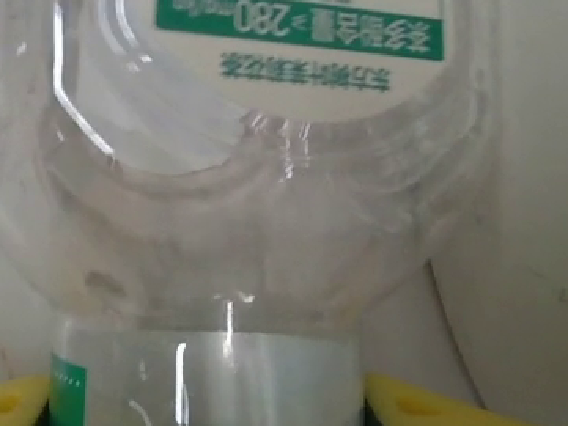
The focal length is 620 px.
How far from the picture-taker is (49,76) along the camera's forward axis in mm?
99

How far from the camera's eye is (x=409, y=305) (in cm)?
12.8

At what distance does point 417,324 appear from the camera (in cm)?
12.8

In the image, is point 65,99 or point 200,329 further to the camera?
point 65,99

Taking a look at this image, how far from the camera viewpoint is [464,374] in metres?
0.132

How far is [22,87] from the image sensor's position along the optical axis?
3.86 inches

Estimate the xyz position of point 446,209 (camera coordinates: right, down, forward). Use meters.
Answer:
(0.029, -0.001, 0.120)

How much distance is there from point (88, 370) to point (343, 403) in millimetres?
31

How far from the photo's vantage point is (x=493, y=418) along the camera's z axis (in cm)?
8.2

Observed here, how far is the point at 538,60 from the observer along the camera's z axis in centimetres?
10.5

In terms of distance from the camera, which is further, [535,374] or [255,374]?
[535,374]

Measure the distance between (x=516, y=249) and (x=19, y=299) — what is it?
8.3 cm

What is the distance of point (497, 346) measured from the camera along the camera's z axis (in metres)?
0.120

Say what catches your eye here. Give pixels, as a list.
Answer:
- green-edged label [301,40]

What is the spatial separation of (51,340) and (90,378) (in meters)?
0.033

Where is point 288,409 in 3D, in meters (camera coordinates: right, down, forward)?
(0.000, 0.022, 0.072)

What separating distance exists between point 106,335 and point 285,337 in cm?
2.1

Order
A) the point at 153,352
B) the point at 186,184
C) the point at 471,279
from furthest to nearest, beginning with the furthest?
the point at 471,279, the point at 186,184, the point at 153,352
